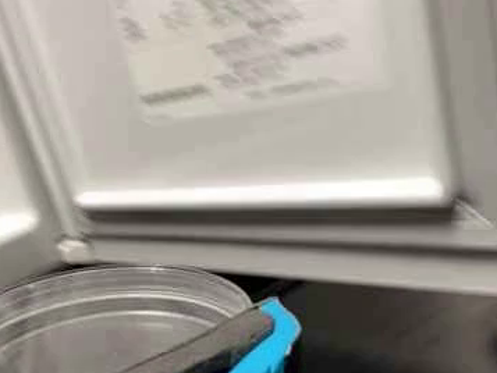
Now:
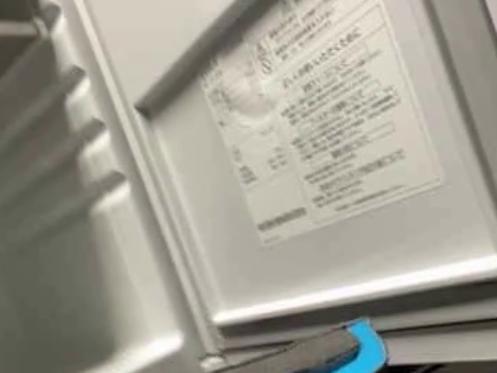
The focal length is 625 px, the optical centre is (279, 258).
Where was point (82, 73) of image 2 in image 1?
out of view
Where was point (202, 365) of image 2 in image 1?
[59, 247]
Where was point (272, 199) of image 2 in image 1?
[163, 67]
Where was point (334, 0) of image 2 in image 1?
out of view
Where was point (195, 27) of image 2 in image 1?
out of view
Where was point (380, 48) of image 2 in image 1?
out of view
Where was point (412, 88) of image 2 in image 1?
out of view
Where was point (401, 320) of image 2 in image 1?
[311, 234]
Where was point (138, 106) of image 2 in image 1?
out of view
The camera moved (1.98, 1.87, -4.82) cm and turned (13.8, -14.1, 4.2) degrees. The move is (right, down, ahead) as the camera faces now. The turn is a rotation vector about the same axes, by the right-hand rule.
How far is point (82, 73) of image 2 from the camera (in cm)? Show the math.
In image 1: out of view, so can't triangulate
Depth ≈ 44.8 cm
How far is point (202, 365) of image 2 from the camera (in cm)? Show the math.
In image 1: (59, 247)
Lens distortion: small
Without the rotation = (59, 247) rotated by (-13.8, 14.1, -4.2) degrees = (223, 407)
Shift in y = 407 − 365 = 42 px
Pixels from centre = 407 − 258 = 149 px
Depth = (focal length × move down − pixels from centre × move ahead) / shift = (625 × 1.87 − 149 × (-4.82)) / 42 = (1168.75 − (-718.18)) / 42 = 1886.93 / 42 = 44.9 cm
